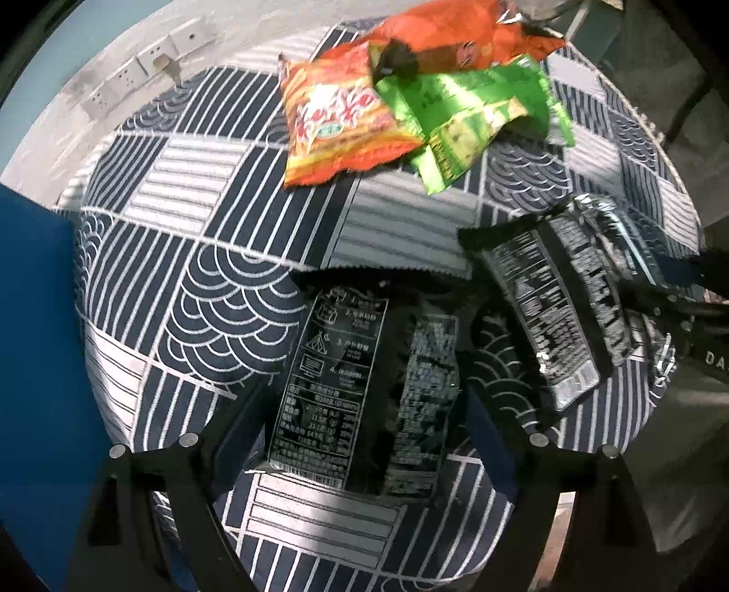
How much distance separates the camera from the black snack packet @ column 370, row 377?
Its depth is about 10.4 cm.
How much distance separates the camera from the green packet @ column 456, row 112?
Its depth is about 12.0 cm.
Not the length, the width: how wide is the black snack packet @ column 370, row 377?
The black snack packet @ column 370, row 377: about 6.8 cm.
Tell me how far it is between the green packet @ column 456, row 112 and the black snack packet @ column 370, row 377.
I'd say 14.3 cm.
